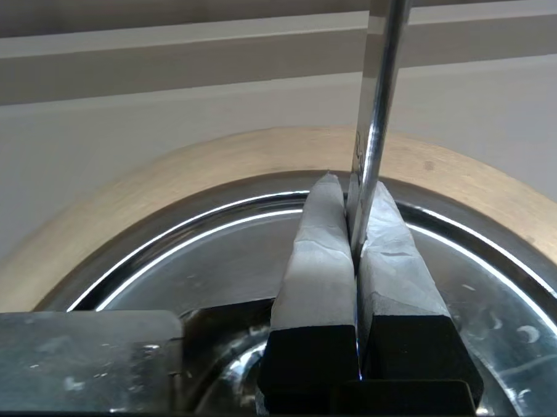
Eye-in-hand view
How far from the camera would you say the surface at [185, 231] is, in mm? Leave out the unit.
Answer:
153
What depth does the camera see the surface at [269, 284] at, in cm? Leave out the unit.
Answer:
14.7
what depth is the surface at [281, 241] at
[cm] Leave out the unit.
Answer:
15.4
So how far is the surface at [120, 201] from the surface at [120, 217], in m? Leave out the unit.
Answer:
0.007
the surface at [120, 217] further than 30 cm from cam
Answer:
No.
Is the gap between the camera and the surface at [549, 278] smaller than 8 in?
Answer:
Yes.
